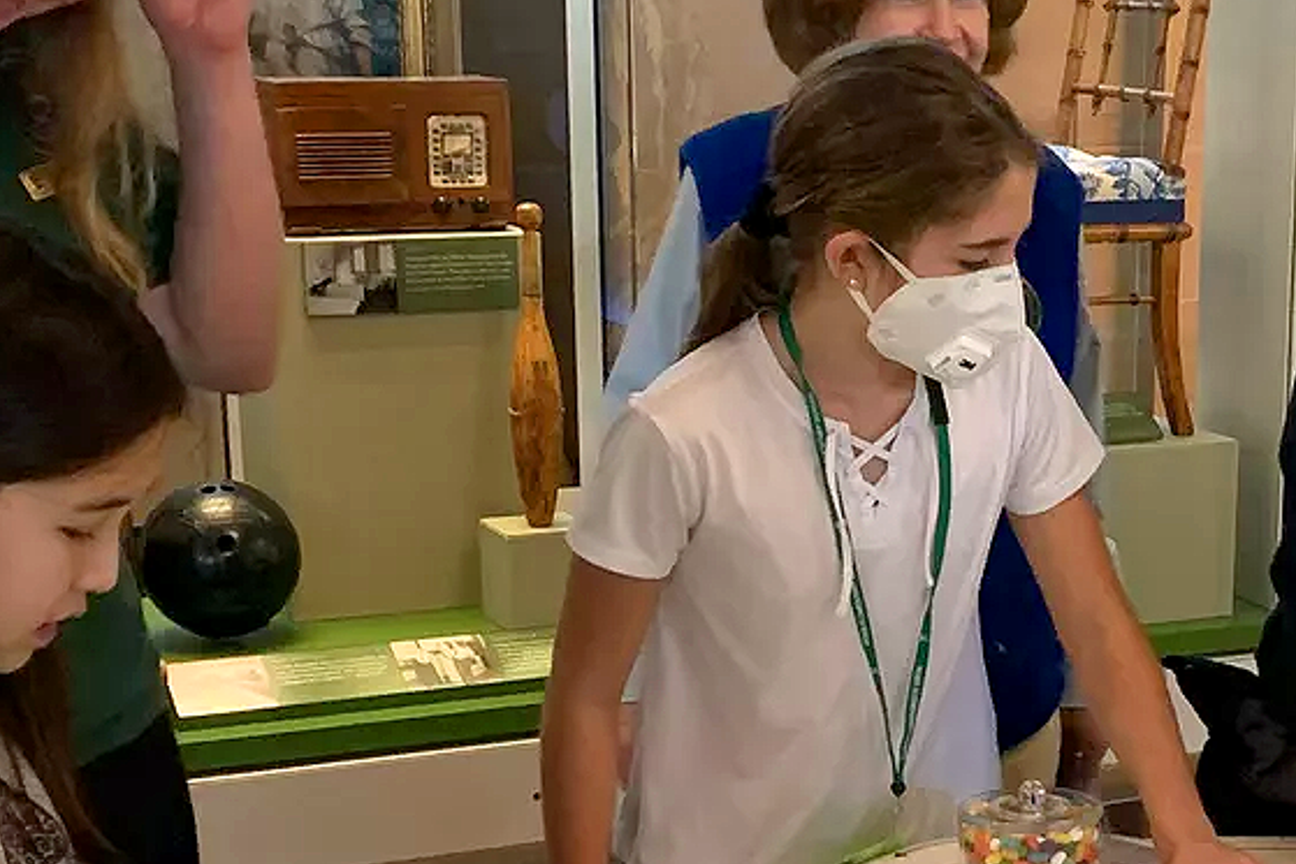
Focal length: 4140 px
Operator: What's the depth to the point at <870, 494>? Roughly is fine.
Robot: Roughly 3.0 m
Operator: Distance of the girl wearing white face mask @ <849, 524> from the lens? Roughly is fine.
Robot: Roughly 2.9 m
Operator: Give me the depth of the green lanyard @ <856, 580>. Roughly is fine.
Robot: Roughly 3.0 m
